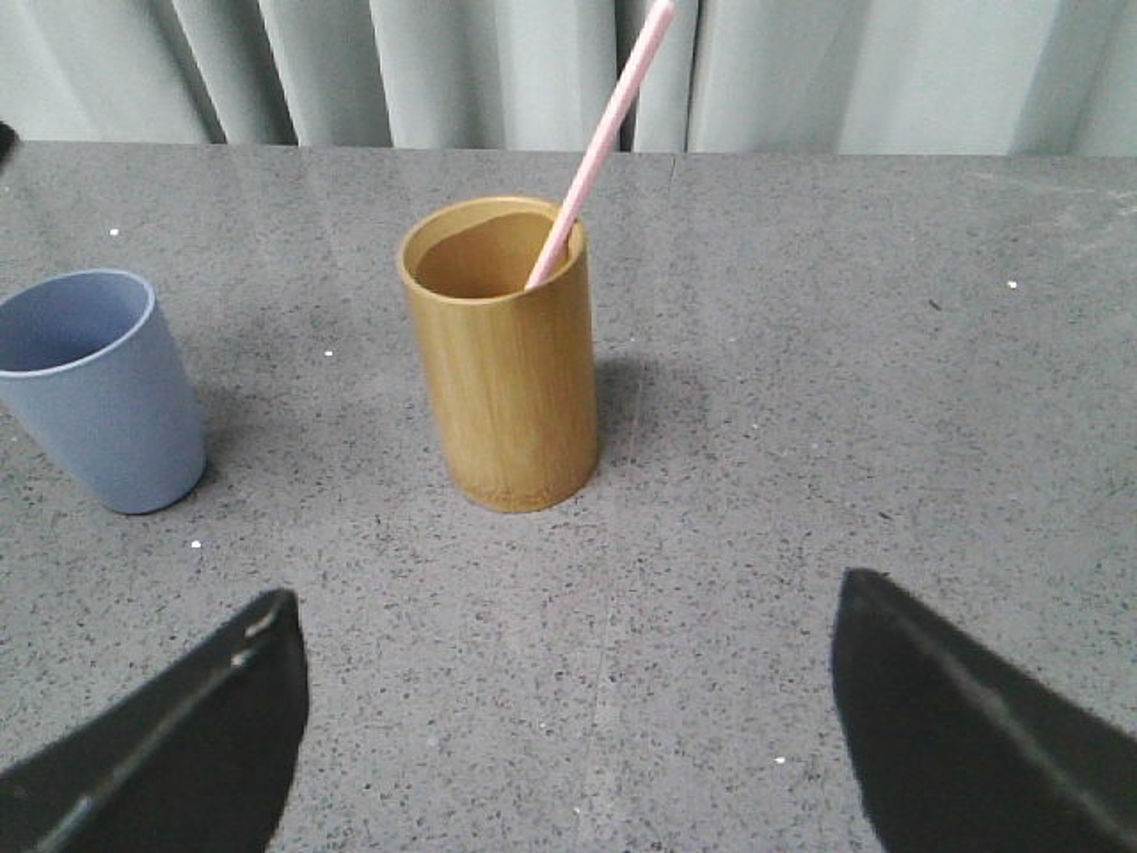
**Question:** Please work out how wide the bamboo holder is.
(a) 7.4 cm
(b) 4.3 cm
**Answer:** a

**Question:** Longest side of the bamboo holder — how long?
(a) 14.7 cm
(b) 27.8 cm
**Answer:** a

